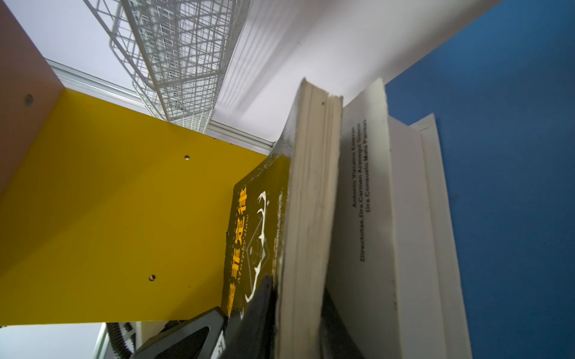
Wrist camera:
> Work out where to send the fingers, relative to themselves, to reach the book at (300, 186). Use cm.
The TCP reaches the book at (300, 186) after a tool-frame translation of 0.5 centimeters right, 5.1 centimeters up and 0.2 centimeters forward.
